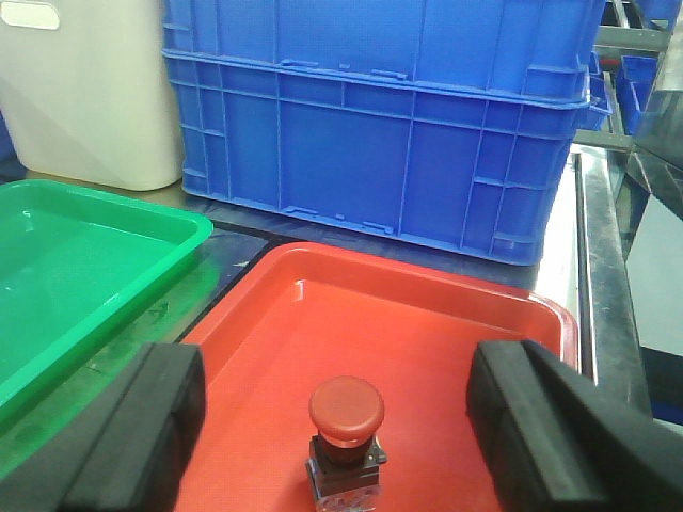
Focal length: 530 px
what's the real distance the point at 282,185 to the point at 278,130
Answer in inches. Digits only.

2.4

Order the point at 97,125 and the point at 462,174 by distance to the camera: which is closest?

point at 462,174

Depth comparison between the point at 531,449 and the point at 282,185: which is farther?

point at 282,185

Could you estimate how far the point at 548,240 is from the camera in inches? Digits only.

22.2

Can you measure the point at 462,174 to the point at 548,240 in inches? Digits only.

5.4

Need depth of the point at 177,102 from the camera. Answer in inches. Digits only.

23.0

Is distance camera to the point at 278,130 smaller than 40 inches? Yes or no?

Yes.

